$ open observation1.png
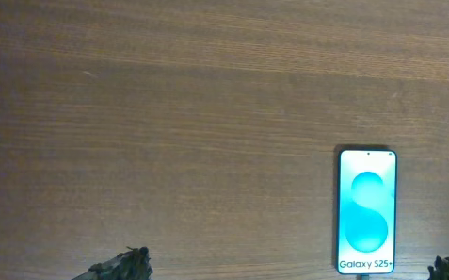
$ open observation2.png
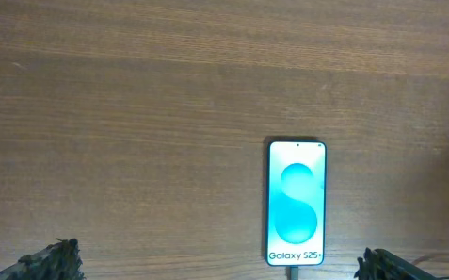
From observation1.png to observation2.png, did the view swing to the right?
yes
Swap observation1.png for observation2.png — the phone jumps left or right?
left
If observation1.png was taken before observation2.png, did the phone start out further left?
no
